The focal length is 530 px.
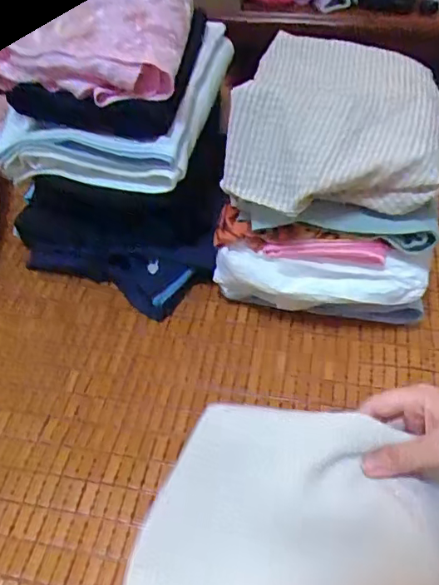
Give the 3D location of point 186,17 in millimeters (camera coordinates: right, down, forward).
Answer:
(-40, -332, 646)

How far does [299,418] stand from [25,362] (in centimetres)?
38.3

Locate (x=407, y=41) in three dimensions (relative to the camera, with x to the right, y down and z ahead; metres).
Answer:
(0.436, -0.581, 1.232)

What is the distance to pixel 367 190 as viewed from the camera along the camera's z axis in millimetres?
529

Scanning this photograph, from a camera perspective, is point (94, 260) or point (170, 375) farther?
point (94, 260)

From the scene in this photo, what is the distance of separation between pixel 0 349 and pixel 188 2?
0.48 metres

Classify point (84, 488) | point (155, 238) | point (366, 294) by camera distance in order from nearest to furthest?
point (84, 488) < point (366, 294) < point (155, 238)

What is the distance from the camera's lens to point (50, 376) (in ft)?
2.04

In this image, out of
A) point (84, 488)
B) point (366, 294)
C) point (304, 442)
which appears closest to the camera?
point (304, 442)

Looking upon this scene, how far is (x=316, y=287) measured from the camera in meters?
0.59

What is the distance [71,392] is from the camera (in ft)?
1.99

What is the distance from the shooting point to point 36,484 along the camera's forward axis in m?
0.53

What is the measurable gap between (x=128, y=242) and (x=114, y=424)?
0.22 m

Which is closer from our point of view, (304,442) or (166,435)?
(304,442)

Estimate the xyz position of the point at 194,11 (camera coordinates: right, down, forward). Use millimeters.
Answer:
(-32, -354, 675)

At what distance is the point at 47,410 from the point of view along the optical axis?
0.59m

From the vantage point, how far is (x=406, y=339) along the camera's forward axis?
629mm

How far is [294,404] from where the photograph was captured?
0.58 metres

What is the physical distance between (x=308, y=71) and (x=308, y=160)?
18.9 cm

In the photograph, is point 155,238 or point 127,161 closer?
point 127,161

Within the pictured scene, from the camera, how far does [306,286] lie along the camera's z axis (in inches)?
23.19

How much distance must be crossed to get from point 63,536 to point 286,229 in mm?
375

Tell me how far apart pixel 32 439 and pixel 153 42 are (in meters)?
0.44
